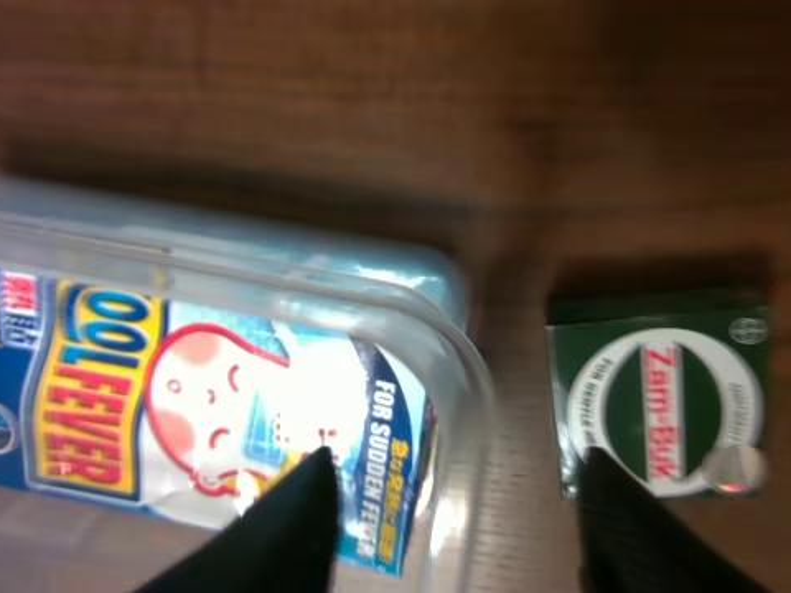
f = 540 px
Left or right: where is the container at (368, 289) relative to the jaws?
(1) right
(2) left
2
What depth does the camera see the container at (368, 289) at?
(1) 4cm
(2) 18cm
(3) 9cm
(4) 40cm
2
